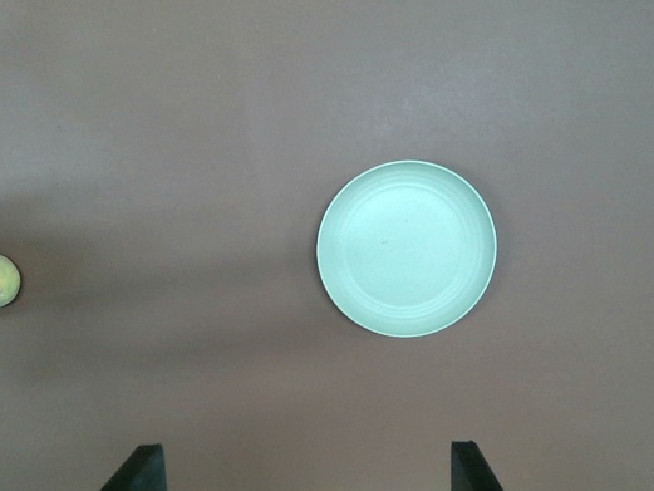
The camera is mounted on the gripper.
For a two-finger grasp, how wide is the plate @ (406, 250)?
around 226 mm
